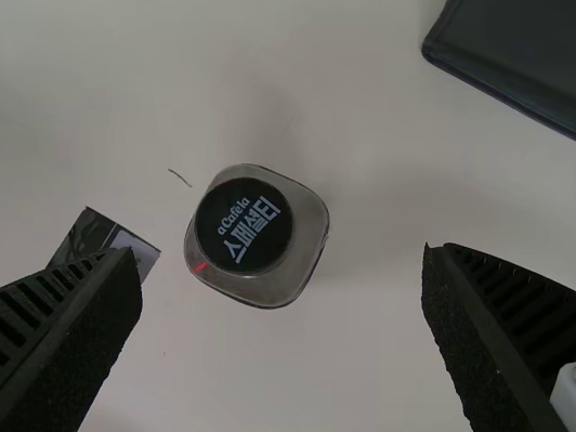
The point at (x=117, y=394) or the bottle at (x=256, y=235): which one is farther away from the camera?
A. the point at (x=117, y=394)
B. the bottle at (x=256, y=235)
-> A
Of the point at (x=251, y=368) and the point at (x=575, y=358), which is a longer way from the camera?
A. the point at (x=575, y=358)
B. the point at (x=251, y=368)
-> B
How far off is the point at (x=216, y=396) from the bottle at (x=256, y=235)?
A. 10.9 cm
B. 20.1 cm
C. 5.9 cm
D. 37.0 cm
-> B
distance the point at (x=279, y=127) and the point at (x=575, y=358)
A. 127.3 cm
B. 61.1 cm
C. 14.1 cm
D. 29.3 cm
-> D
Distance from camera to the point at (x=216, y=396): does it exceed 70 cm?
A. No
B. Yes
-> A
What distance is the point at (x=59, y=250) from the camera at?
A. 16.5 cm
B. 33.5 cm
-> B
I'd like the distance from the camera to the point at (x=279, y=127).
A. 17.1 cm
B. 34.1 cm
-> B
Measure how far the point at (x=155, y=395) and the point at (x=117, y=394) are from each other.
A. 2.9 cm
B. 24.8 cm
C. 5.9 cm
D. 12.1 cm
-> A
